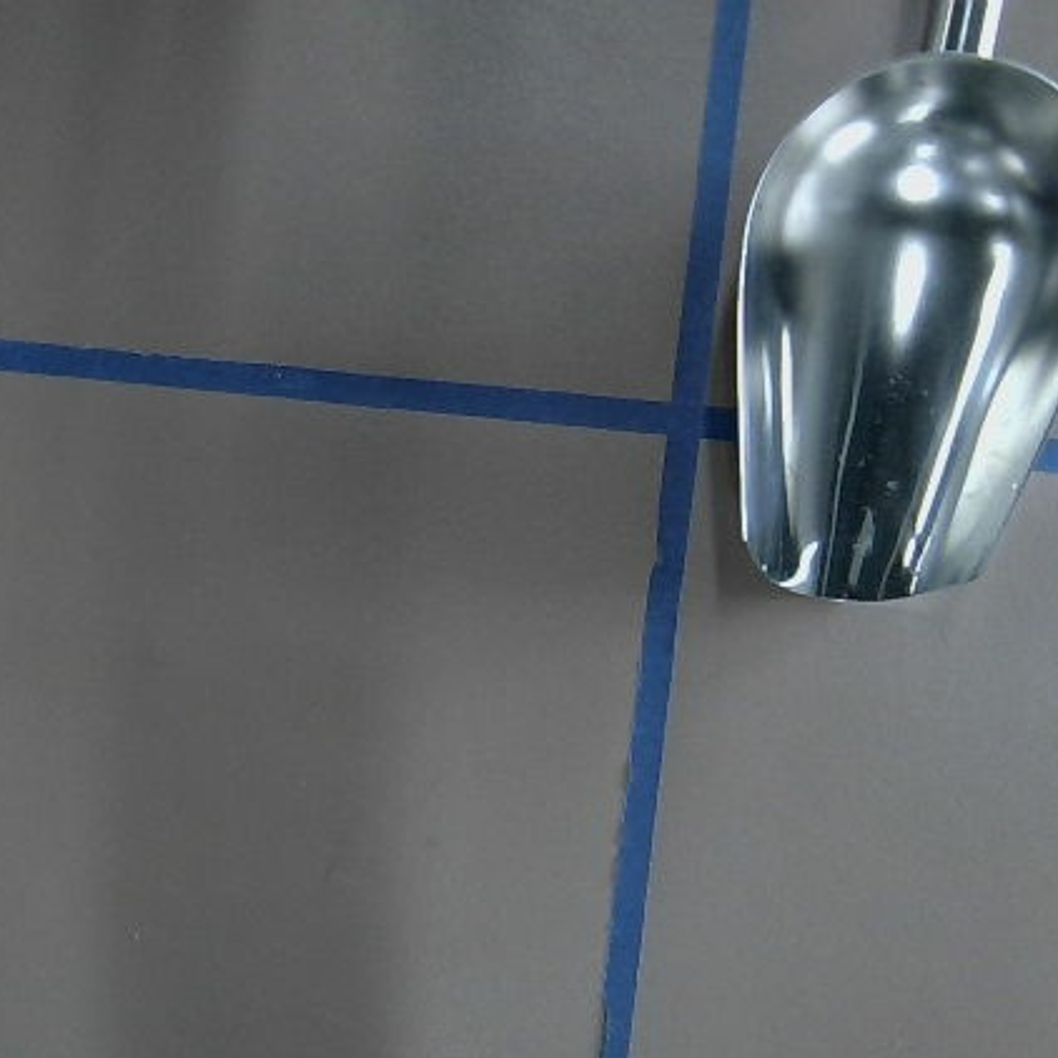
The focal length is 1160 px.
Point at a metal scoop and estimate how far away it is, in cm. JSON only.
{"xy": [928, 239], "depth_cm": 31.8}
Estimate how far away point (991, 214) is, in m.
0.314
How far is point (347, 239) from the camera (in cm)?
36.1
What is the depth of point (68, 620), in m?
0.369
